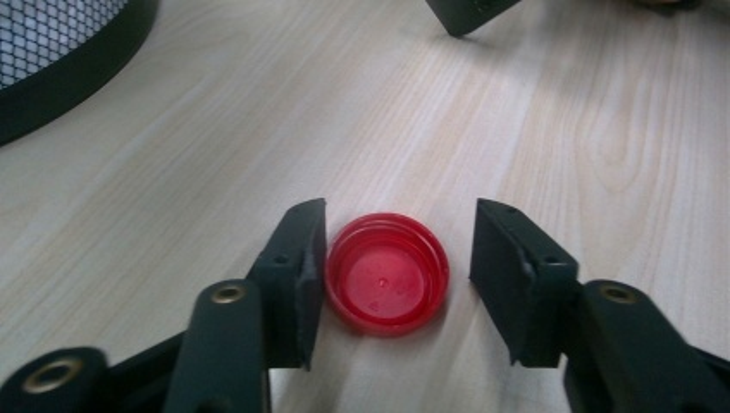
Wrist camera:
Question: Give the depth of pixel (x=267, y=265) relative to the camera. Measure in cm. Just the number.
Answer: 6.7

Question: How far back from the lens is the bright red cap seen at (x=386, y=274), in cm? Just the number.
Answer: 10.9

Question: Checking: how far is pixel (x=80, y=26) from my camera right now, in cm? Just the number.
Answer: 12.8

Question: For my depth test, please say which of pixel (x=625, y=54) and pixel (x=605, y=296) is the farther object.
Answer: pixel (x=625, y=54)

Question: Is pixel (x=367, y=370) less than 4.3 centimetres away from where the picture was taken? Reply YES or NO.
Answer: NO

